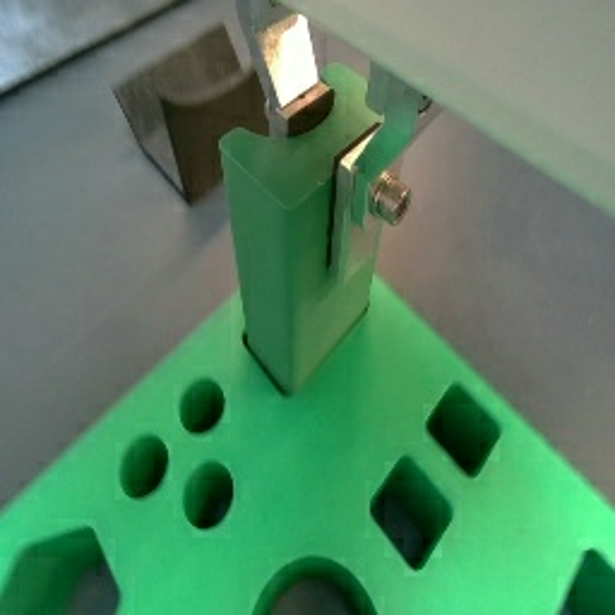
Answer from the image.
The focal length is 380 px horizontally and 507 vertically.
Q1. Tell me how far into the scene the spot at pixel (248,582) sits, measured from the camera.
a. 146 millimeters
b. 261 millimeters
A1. a.

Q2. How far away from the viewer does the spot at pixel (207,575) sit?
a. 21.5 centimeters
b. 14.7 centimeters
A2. b.

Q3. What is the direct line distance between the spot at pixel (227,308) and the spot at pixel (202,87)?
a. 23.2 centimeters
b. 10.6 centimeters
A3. a.

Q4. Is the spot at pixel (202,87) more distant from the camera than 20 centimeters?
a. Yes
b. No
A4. a.

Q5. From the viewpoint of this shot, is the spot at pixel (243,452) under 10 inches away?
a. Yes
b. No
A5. a.

